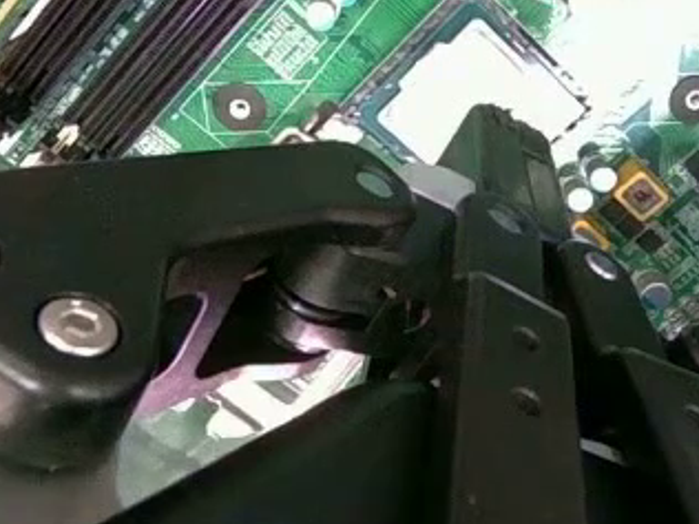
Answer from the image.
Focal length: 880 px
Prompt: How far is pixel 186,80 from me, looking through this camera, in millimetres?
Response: 201 millimetres

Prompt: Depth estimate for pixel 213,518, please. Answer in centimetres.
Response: 6.7 centimetres

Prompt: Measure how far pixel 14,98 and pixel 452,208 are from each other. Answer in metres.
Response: 0.117 metres

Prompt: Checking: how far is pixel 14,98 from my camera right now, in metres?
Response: 0.198 metres

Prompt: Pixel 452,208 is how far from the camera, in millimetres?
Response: 128 millimetres

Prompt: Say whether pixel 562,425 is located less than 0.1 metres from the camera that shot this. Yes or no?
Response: yes

